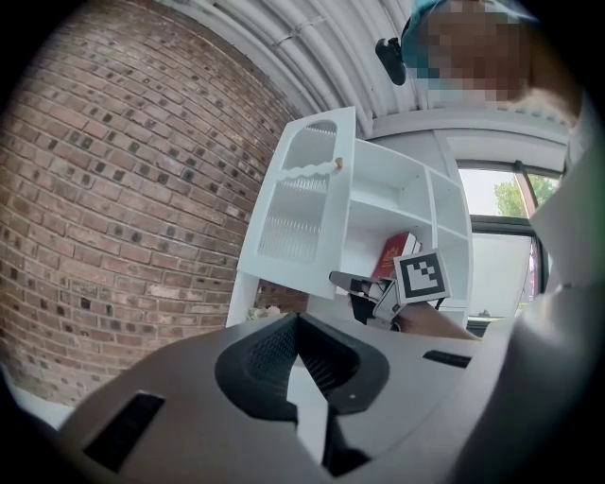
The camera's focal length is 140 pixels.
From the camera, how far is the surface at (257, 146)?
70.9 centimetres
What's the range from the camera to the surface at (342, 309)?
100.0 centimetres
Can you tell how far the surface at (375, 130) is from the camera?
111.3 centimetres
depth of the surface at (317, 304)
112.6 centimetres
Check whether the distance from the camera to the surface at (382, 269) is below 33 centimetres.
no
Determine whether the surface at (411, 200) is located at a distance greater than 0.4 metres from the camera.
yes
